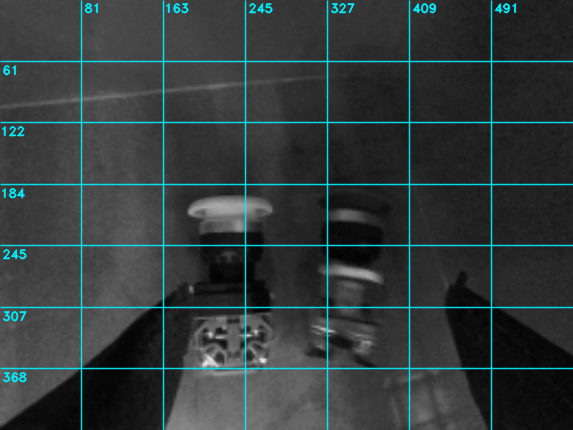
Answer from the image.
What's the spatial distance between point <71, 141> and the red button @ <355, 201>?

About 0.158 metres.

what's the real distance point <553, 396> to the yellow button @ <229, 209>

About 0.130 metres.

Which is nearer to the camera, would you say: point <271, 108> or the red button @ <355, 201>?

The red button @ <355, 201>.

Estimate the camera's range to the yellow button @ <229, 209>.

About 0.164 metres.

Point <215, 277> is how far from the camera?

About 0.162 metres.

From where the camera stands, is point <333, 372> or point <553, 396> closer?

Point <553, 396>.

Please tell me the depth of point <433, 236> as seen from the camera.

About 0.202 metres.

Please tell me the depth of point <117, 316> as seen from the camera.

About 0.173 metres.

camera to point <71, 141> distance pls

About 0.196 metres.

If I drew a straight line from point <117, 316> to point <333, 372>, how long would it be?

About 0.110 metres.

